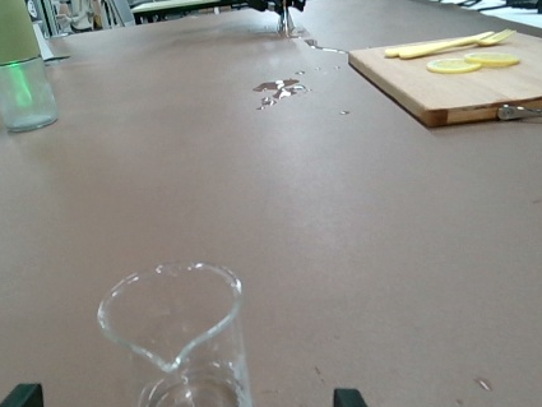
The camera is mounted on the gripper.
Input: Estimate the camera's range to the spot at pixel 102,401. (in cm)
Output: 19.7 cm
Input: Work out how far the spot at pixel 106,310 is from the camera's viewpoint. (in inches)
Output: 9.9 in
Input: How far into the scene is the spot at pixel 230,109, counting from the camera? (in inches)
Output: 23.3 in
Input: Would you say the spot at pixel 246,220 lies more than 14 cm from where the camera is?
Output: yes
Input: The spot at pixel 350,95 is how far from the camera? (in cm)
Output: 58.8 cm
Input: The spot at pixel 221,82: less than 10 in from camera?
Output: no
